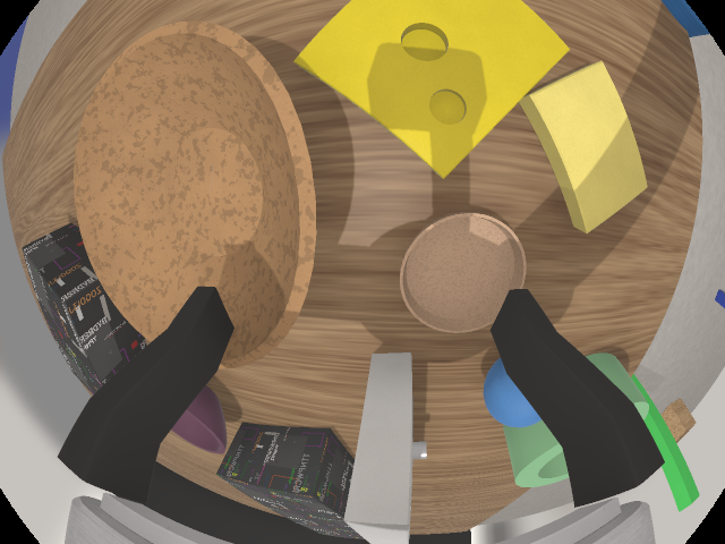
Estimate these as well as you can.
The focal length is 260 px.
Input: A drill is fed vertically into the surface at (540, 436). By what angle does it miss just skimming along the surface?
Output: Approximately 0°.
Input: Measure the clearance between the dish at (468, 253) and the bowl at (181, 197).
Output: Approximately 4 cm.
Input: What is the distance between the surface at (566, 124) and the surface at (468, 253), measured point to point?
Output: Approximately 7 cm.
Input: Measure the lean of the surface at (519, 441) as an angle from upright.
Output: Approximately 0°.
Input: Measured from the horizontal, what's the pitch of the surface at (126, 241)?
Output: Approximately 50°.
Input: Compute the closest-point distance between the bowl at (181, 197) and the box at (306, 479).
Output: Approximately 11 cm.
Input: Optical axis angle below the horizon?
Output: Approximately 64°.
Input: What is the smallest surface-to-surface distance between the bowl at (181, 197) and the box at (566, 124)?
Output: Approximately 8 cm.
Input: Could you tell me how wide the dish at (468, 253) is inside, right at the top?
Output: Approximately 5 cm.
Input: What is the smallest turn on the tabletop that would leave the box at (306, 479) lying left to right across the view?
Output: Approximately 73°.
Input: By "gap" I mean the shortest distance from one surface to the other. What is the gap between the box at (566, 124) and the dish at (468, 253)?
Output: Approximately 3 cm.
